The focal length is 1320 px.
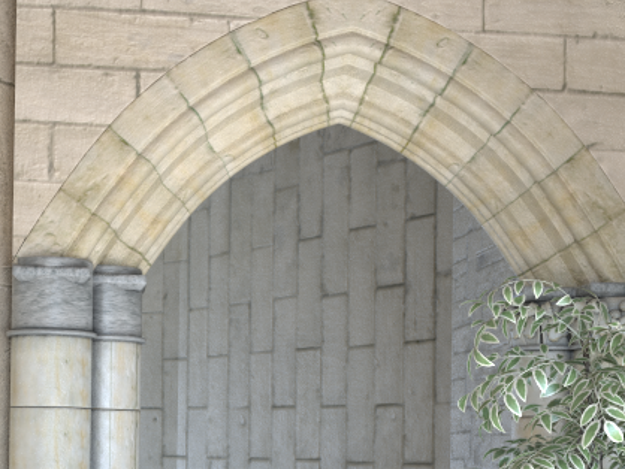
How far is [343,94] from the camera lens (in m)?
4.66

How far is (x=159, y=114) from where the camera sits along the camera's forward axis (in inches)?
173

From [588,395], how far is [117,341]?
5.87 ft

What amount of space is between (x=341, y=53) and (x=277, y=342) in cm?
395

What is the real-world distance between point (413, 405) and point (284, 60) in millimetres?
3171

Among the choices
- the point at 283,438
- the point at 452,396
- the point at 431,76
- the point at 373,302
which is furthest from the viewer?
the point at 283,438

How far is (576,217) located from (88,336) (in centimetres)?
168

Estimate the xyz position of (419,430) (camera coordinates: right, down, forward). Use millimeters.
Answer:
(582, 1062, 7144)

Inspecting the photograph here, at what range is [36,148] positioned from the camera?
4311 millimetres

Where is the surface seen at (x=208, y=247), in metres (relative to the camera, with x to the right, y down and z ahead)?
(-0.70, 0.09, 9.01)

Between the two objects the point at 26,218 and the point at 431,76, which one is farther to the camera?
the point at 431,76

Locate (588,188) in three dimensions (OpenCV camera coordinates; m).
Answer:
(0.93, -0.15, 4.58)

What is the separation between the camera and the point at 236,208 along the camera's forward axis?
879 centimetres

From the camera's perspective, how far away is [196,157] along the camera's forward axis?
4.55 metres

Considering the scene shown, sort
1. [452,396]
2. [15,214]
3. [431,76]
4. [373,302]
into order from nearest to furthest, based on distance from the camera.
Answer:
[15,214] < [431,76] < [452,396] < [373,302]

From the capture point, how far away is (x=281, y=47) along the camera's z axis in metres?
4.49

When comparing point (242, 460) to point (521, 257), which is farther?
point (242, 460)

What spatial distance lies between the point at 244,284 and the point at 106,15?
434 centimetres

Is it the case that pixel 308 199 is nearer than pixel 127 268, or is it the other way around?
pixel 127 268

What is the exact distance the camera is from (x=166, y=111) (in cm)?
440

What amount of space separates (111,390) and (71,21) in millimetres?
1200

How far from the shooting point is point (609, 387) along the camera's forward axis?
3088mm

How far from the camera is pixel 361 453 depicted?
7509mm
